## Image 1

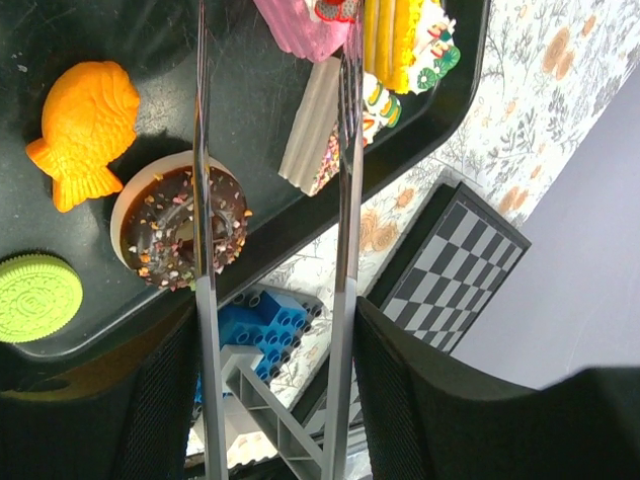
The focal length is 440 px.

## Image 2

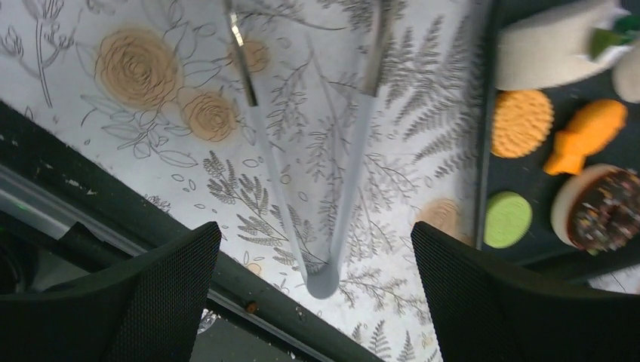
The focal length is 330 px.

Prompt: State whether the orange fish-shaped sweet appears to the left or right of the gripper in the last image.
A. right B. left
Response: A

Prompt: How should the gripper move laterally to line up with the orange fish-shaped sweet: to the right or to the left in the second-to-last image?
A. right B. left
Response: B

